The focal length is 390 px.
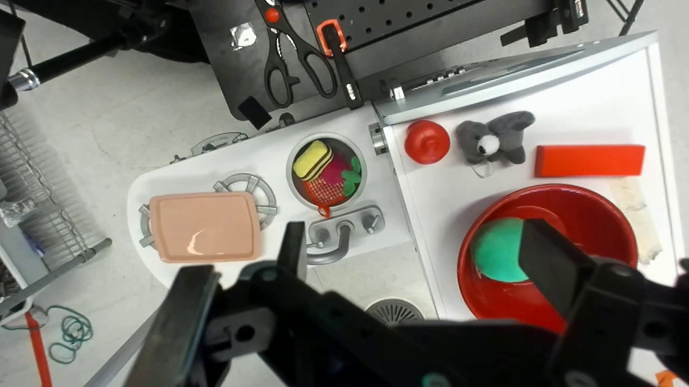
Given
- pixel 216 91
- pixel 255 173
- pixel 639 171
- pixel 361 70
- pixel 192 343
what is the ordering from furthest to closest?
pixel 216 91 > pixel 255 173 > pixel 361 70 > pixel 639 171 > pixel 192 343

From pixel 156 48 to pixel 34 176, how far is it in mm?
817

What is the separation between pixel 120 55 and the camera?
1216 millimetres

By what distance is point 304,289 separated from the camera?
10.7 cm

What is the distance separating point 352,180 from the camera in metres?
0.806

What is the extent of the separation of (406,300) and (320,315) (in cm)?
129.9

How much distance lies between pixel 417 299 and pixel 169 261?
2.665 ft

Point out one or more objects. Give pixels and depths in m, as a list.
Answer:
- red bowl (591, 215): 0.367 m

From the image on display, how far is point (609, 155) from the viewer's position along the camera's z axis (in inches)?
14.85

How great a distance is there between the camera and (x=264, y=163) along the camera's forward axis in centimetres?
80.2

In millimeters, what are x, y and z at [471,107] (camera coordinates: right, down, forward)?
(122, -82, 375)

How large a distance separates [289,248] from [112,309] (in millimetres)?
1615

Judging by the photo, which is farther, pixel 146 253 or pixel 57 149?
pixel 57 149

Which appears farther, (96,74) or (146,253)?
(96,74)

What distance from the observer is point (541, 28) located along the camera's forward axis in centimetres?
50.7

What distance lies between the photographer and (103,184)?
4.348 ft

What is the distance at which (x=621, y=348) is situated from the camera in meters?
0.082

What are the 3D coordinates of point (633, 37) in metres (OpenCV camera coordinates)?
(0.264, -0.142, 0.360)
